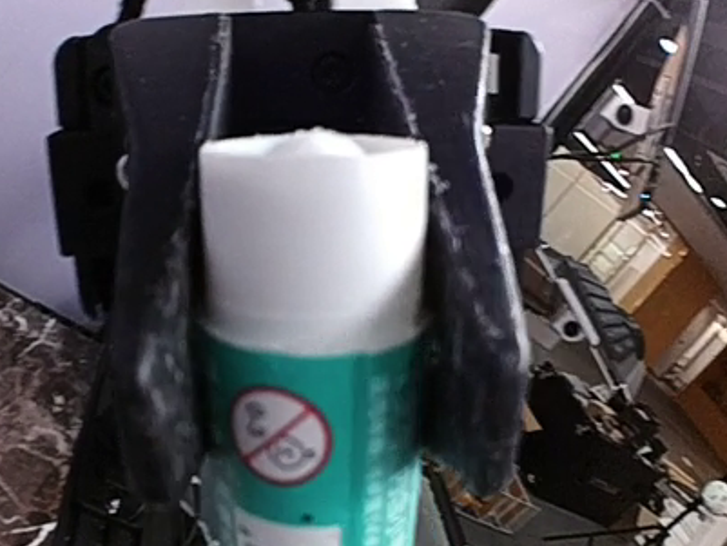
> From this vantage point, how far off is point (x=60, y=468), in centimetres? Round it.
48 centimetres.
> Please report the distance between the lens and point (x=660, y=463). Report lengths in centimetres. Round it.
355 centimetres.
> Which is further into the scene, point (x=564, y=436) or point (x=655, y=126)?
Point (x=564, y=436).
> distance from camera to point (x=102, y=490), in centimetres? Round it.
49 centimetres.
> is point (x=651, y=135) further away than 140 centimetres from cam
No.
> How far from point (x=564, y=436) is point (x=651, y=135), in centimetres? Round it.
302 centimetres.
